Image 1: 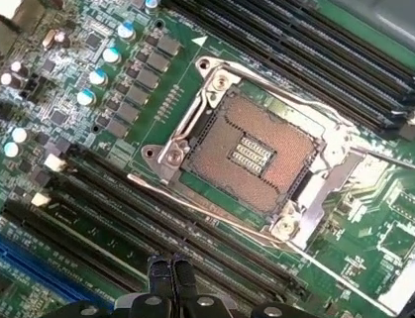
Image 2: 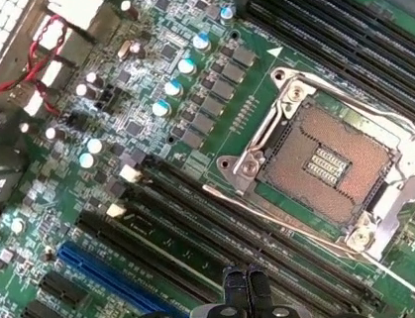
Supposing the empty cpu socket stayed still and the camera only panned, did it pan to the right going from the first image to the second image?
no

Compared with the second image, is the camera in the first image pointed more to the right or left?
right

